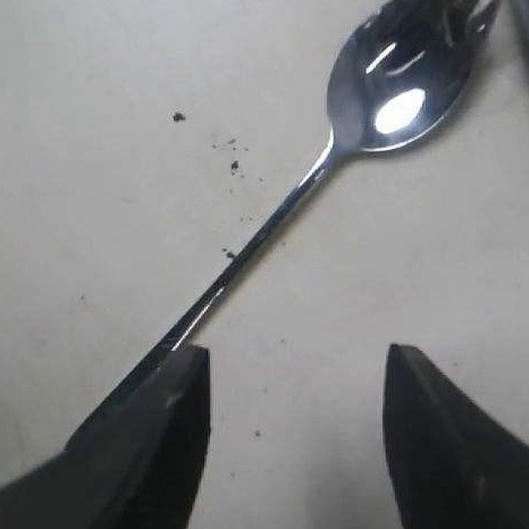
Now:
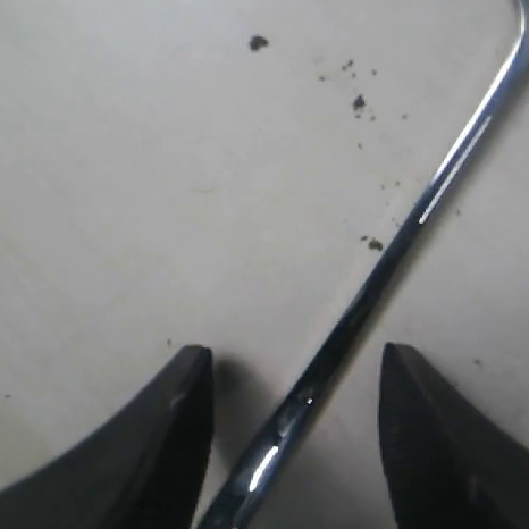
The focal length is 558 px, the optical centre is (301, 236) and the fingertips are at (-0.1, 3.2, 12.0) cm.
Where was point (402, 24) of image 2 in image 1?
[267, 124]
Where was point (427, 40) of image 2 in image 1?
[280, 136]
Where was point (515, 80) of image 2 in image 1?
[326, 169]
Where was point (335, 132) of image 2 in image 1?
[217, 180]
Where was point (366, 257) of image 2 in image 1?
[224, 261]
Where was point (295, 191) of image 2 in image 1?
[186, 212]
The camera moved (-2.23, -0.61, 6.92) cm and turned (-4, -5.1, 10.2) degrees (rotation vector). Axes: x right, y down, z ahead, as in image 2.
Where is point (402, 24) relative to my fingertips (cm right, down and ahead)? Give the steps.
In image 1: (267, 124)
Lens distortion: small
With the camera's turn undone = (267, 124) rotated by (4, 5.1, -10.2) degrees = (293, 87)
Shift in x = 293 - 402 = -109 px
Pixels from centre = 293 - 301 = -8 px
Depth = (focal length * move right - pixels from centre * move ahead) / shift = (558 * (-2.23) - (-8) * 6.92) / (-109) = (-1244.34 - (-55.36)) / (-109) = -1188.98 / (-109) = 10.9 cm
Right of the camera = (x - centre x) * depth / focal length = (402 - 301) * 10.9 / 558 = 2.0 cm
Down from the camera = (y - centre y) * depth / focal length = (24 - 236) * 10.9 / 558 = -4.1 cm
From the fingertips = (right, down, depth) - fingertips = (2.0, -4.1, 10.9) - (-0.1, 3.2, 12.0) = (2.1, -7.3, -1.1) cm
If I closed now, would that point be between the fingertips? no
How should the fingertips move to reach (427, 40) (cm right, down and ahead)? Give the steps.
In image 1: (280, 136)
Lens distortion: small
With the camera's turn undone = (280, 136) rotated by (4, 5.1, -10.2) degrees = (308, 96)
Shift in x = 308 - 427 = -119 px
Pixels from centre = 308 - 301 = 7 px
Depth = (focal length * move right - pixels from centre * move ahead) / shift = (558 * (-2.23) - 7 * 6.92) / (-119) = (-1244.34 - 48.44) / (-119) = -1292.78 / (-119) = 10.9 cm
Right of the camera = (x - centre x) * depth / focal length = (427 - 301) * 10.9 / 558 = 2.5 cm
Down from the camera = (y - centre y) * depth / focal length = (40 - 236) * 10.9 / 558 = -3.8 cm
From the fingertips = (right, down, depth) - fingertips = (2.5, -3.8, 10.9) - (-0.1, 3.2, 12.0) = (2.6, -7.0, -1.1) cm
If I closed now, would that point be between the fingertips? no
